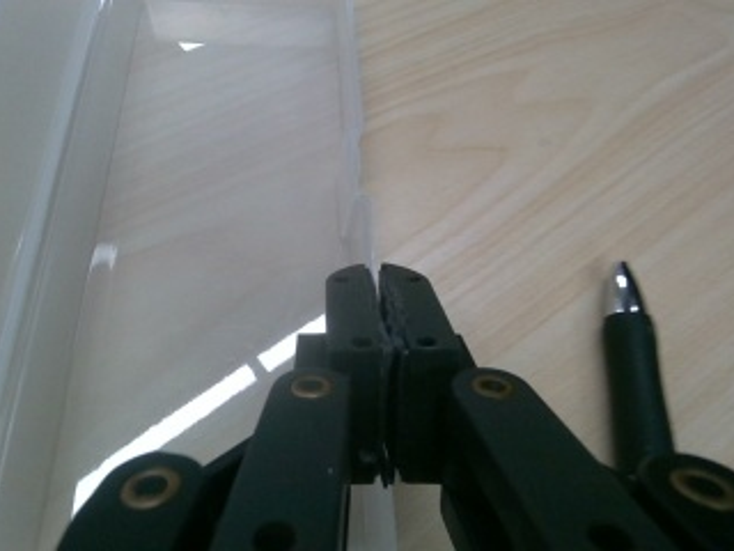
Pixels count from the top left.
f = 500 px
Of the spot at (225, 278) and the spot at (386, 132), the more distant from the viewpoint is the spot at (386, 132).
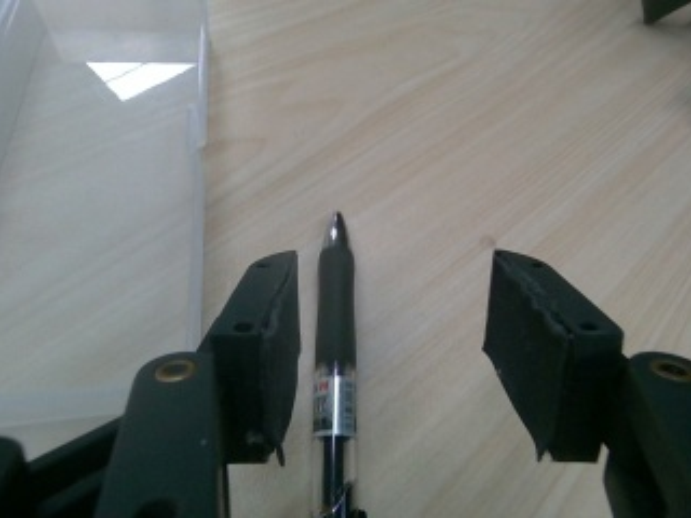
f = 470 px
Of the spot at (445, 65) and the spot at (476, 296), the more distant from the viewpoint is the spot at (445, 65).
